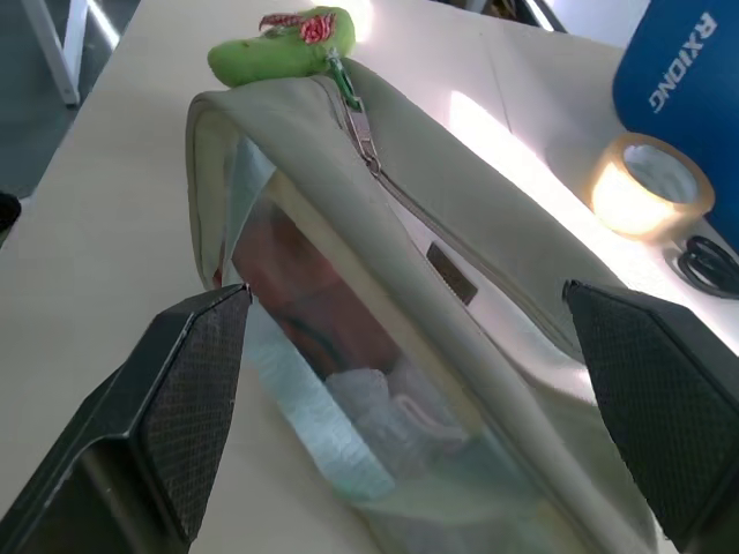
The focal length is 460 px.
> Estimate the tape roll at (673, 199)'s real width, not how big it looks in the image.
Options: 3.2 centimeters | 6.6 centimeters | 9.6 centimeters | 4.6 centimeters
9.6 centimeters
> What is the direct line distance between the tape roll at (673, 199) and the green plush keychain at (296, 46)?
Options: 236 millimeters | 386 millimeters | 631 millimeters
386 millimeters
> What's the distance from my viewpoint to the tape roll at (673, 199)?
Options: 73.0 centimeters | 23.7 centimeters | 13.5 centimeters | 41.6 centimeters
41.6 centimeters
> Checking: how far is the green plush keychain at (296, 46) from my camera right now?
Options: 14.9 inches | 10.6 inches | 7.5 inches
7.5 inches
